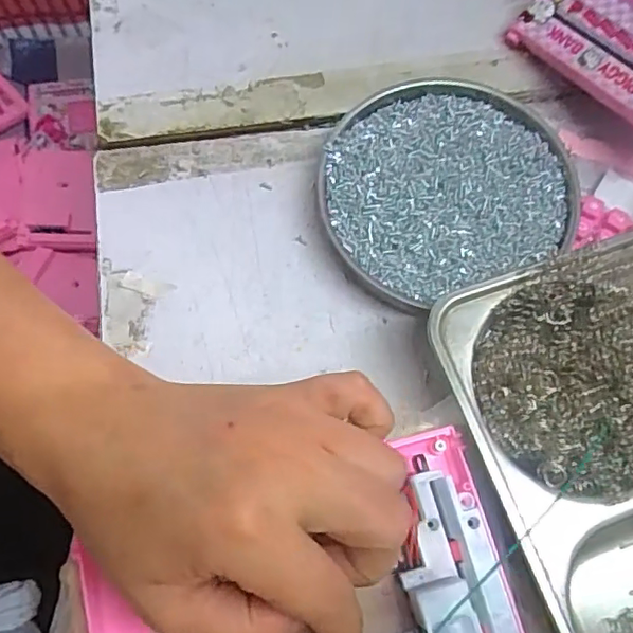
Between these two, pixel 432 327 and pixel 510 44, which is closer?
pixel 432 327

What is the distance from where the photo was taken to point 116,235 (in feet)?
1.099

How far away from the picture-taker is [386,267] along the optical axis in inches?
12.38

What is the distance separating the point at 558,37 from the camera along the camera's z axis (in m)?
0.347

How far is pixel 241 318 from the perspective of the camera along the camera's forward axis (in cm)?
32.2

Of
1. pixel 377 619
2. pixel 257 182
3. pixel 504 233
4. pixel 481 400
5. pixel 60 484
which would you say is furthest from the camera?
pixel 257 182

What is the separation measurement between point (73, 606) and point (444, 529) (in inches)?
5.96

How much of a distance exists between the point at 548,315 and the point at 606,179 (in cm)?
12.1

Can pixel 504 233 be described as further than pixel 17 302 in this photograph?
Yes

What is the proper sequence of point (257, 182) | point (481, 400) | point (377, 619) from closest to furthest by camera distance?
1. point (377, 619)
2. point (481, 400)
3. point (257, 182)

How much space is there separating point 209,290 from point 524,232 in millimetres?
169

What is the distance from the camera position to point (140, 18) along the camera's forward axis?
0.379m

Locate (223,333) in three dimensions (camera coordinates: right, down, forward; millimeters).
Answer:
(-48, 9, 319)

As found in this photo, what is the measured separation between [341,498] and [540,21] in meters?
0.303

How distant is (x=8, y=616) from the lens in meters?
0.250

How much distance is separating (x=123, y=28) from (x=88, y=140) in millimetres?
740

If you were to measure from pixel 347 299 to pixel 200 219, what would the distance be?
94 mm

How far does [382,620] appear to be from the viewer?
0.785ft

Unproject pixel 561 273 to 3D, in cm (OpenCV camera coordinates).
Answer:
(11.4, -2.0, 28.2)

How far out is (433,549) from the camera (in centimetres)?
24.1

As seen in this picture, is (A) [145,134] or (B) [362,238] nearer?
(B) [362,238]

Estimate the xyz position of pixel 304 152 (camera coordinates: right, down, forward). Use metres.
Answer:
(-0.007, -0.095, 0.356)

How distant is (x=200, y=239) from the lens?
337 millimetres
